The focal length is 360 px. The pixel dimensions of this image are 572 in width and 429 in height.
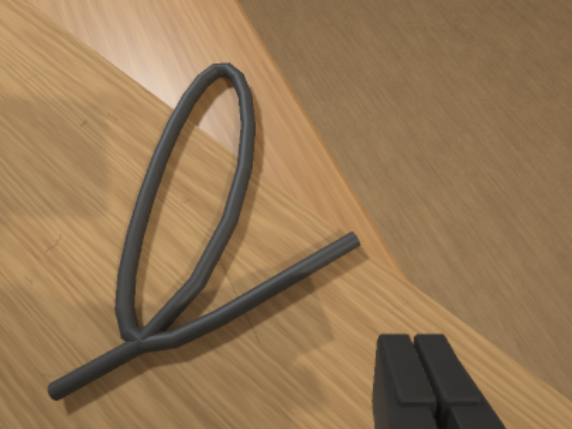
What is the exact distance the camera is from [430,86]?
4.016 ft

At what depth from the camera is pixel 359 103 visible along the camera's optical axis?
1.225 m

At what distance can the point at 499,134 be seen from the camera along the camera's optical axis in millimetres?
1123

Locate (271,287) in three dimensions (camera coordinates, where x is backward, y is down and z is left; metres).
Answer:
(-0.116, 0.023, 0.004)

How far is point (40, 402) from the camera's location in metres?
0.115

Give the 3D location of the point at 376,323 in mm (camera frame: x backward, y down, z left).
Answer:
(-113, 35, -29)

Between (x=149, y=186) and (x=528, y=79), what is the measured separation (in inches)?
56.87

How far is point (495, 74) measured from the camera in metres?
1.219

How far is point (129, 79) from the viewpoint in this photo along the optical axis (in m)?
0.165

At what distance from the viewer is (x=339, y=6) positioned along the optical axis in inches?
55.74

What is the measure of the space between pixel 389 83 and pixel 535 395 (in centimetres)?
128.2

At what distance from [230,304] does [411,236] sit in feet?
3.225

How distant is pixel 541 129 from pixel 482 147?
207 mm

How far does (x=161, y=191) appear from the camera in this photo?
5.54 inches

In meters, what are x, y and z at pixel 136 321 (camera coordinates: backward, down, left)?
(-0.119, 0.034, 0.048)

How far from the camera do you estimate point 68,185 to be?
0.146 meters
